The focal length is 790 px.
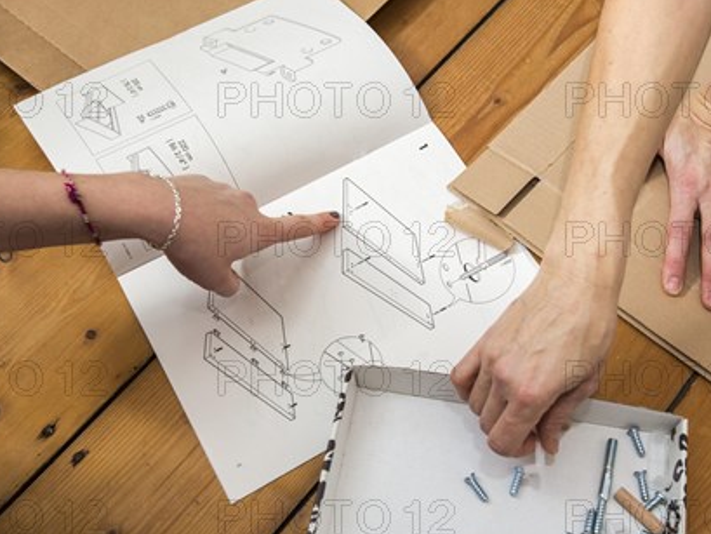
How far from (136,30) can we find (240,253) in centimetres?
27

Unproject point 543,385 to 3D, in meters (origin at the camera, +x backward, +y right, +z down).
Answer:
(-0.50, 0.12, 0.07)

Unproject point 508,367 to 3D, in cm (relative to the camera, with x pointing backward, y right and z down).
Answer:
(-50, 10, 6)

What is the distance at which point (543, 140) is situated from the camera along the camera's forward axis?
70 cm

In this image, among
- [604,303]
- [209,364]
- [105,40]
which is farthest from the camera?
[105,40]

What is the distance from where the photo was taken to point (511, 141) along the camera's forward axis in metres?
0.70

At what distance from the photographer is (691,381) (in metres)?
0.61

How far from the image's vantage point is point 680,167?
2.17 ft

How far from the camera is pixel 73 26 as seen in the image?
30.1 inches

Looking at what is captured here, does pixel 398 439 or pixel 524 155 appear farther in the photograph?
pixel 524 155

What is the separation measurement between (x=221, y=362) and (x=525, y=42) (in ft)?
1.37

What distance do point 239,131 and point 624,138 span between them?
33 centimetres

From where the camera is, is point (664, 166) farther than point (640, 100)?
Yes

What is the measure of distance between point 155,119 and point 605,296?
0.42m

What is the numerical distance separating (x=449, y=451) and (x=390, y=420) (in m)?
0.05

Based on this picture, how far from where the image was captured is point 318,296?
659mm

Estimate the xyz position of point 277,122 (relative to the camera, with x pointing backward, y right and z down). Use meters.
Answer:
(-0.71, -0.07, -0.13)

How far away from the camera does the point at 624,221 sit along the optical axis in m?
0.54

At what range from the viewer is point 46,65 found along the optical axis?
0.75 m

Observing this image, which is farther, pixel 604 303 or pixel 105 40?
pixel 105 40

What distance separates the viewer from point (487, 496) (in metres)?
0.56

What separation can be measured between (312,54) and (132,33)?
0.17 meters

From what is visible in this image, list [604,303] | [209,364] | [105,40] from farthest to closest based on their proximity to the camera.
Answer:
[105,40] > [209,364] > [604,303]
